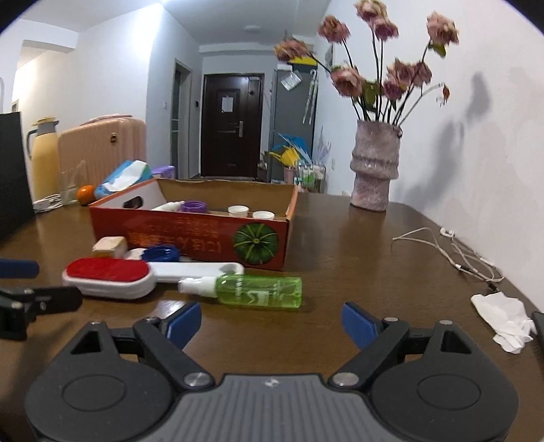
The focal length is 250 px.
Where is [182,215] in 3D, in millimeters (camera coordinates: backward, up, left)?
(-317, 39, 120)

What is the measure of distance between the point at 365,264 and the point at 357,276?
0.045 meters

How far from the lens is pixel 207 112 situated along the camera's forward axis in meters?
4.352

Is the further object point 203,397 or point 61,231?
point 61,231

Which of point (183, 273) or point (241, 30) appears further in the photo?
point (241, 30)

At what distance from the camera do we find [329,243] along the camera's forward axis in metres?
0.430

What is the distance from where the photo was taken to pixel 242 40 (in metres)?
3.385

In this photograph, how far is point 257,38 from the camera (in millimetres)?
3305

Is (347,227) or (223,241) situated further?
(347,227)

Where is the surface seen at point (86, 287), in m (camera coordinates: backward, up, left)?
(-0.233, -0.049, 0.217)

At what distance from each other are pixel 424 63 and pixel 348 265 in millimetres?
533

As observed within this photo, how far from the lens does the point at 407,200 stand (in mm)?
790

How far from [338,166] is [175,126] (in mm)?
3049

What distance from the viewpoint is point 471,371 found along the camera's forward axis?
0.156 feet

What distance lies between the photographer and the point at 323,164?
2.296 m

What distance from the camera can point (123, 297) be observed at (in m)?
0.244

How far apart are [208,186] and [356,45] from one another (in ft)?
5.054
